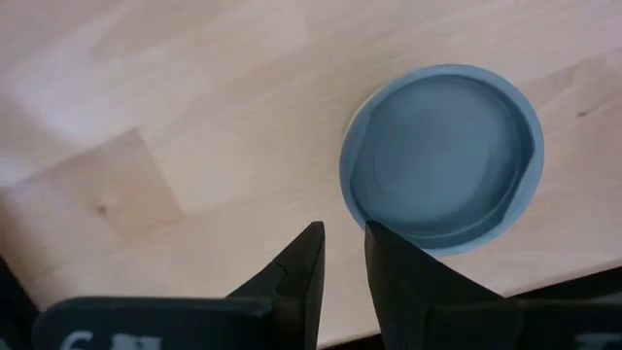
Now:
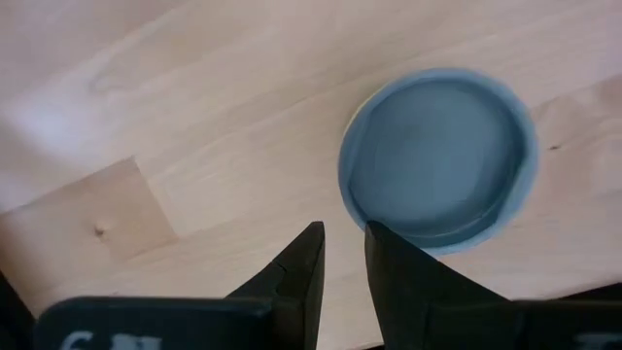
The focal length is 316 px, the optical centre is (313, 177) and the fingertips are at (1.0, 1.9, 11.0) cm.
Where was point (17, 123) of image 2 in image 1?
[17, 95]
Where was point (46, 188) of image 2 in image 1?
[47, 162]
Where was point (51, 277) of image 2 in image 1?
[51, 259]
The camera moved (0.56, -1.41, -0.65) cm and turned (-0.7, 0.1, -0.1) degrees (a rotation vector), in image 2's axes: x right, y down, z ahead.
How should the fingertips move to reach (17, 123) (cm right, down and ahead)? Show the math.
Match in image 1: (17, 95)
Lens distortion: small
Corrected for the turn = (17, 95) rotated by (0.7, -0.1, 0.1) degrees = (15, 90)
Shift in y = 90 - 123 = -33 px
Pixels from centre = 90 - 177 = -87 px
Depth = (focal length · move down - pixels from centre · move ahead) / shift = (316 · (-1.41) - (-87) · (-0.65)) / (-33) = (-445.56 - 56.55) / (-33) = -502.11 / (-33) = 15.2 cm
Right of the camera ≈ -14.4 cm
Down from the camera ≈ -2.6 cm
Offset = (right, down, depth) - fingertips = (-14.4, -2.6, 15.2) - (1.0, 1.9, 11.0) = (-15.4, -4.5, 4.2) cm
Between the fingers? no
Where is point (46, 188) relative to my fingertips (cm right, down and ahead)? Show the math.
Match in image 1: (47, 162)
Lens distortion: small
Corrected for the turn = (47, 162) rotated by (0.7, -0.1, 0.1) degrees = (46, 158)
Shift in y = 158 - 188 = -30 px
Pixels from centre = 158 - 177 = -19 px
Depth = (focal length · move down - pixels from centre · move ahead) / shift = (316 · (-1.41) - (-19) · (-0.65)) / (-30) = (-445.56 - 12.35) / (-30) = -457.91 / (-30) = 15.3 cm
Right of the camera ≈ -13.2 cm
Down from the camera ≈ 0.5 cm
Offset = (right, down, depth) - fingertips = (-13.2, 0.5, 15.3) - (1.0, 1.9, 11.0) = (-14.2, -1.4, 4.3) cm
Between the fingers? no
